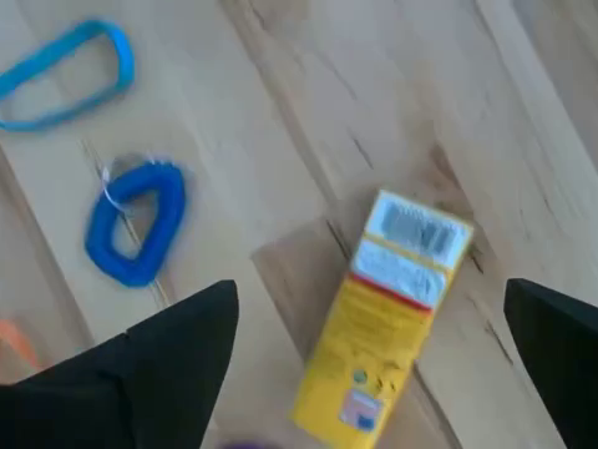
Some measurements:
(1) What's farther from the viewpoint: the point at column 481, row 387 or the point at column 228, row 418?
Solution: the point at column 228, row 418
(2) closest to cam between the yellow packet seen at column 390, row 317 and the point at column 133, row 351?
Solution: the point at column 133, row 351
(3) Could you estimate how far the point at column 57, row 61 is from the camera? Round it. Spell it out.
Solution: nineteen centimetres
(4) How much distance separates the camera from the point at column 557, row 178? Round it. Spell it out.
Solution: fourteen centimetres
